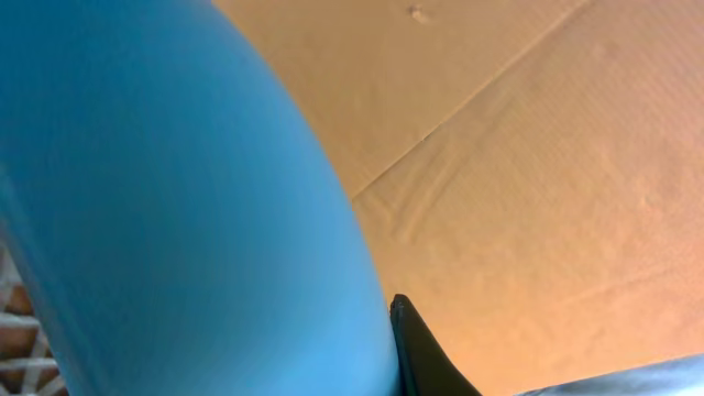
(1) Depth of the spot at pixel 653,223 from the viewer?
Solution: That's 0.385 m.
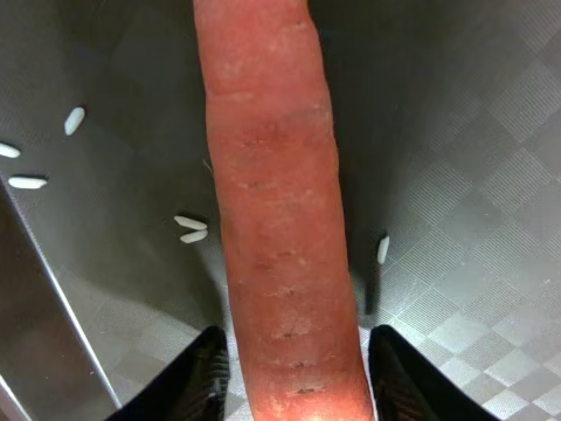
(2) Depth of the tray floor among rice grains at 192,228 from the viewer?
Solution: That's 0.085 m.
